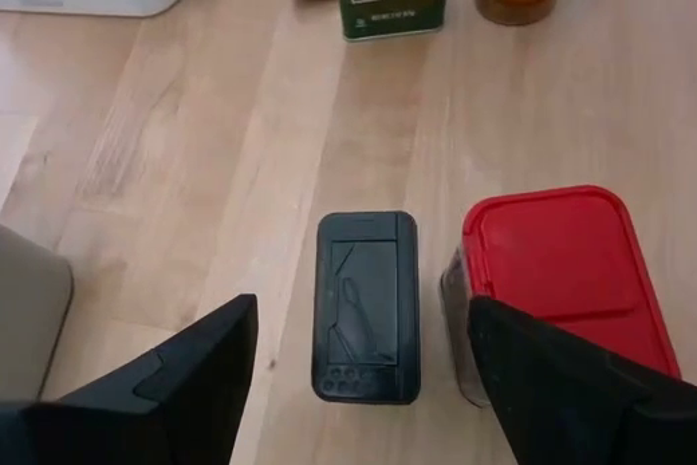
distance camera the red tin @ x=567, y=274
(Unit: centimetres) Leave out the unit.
12.1
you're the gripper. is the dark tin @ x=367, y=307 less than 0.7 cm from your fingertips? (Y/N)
N
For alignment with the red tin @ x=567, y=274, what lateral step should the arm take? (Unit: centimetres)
right by 5.8
